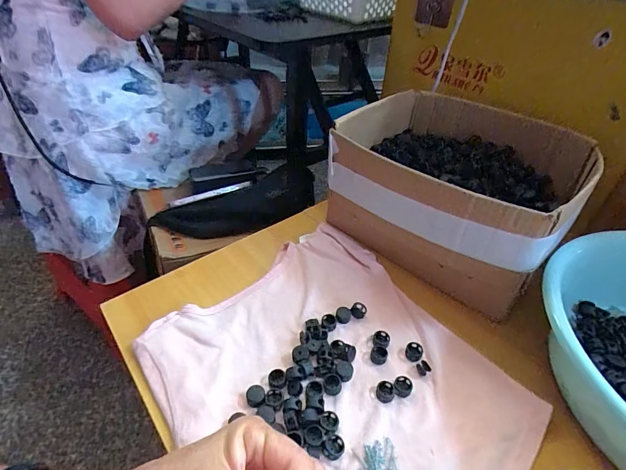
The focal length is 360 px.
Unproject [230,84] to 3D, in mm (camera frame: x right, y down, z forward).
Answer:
(-178, -326, 769)

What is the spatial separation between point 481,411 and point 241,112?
2.388ft

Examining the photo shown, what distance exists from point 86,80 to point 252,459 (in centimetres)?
64.4

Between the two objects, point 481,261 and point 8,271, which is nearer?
point 481,261

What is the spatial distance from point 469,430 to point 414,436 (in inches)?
1.94

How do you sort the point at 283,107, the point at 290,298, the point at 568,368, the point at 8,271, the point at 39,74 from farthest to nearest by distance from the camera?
the point at 8,271, the point at 283,107, the point at 39,74, the point at 290,298, the point at 568,368

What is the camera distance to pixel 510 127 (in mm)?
499

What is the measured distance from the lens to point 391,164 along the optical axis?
14.99 inches

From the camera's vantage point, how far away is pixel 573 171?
0.461 metres

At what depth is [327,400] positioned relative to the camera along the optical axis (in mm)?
330

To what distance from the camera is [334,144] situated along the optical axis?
0.436 m

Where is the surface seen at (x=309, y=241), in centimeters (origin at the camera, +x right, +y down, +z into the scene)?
(-0.5, 0.9, 49.0)

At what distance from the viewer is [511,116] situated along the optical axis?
50.1 cm

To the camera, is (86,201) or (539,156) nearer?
(539,156)

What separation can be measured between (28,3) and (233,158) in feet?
1.363

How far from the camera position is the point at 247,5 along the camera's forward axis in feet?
2.271

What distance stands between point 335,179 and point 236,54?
852 millimetres

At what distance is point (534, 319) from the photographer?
376mm

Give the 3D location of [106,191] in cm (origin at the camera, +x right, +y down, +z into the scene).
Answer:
(-39.9, -8.3, 68.6)

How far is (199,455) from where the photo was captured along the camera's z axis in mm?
197

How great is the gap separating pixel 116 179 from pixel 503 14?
2.200 ft

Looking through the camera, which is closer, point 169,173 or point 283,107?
point 169,173

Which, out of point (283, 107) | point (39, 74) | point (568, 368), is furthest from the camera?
point (283, 107)
